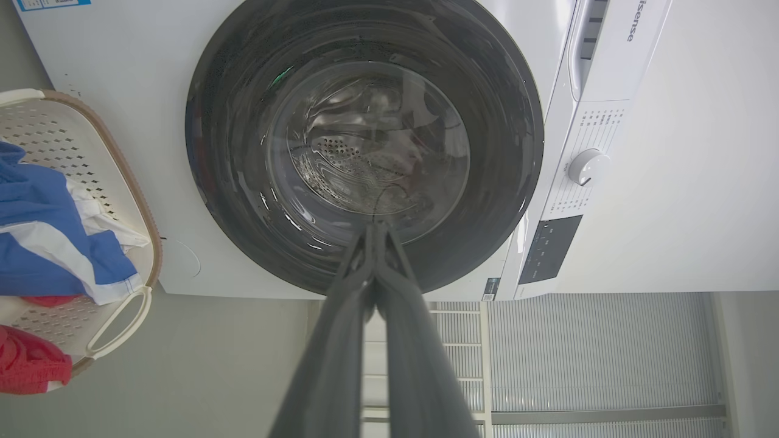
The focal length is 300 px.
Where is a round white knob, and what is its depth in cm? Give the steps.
Position in the image: (591, 165)
Opposite edges: (577, 184), (601, 151)
Span in pixels = √((601 - 577)² + (184 - 151)²) = 41 px
Actual span ≈ 5.9 cm
Depth = focal length · actual span / span in pixels = 300 · 5.9 / 41 = 43.2 cm
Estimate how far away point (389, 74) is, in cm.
40.0
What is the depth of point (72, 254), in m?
0.354
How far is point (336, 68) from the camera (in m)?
0.392
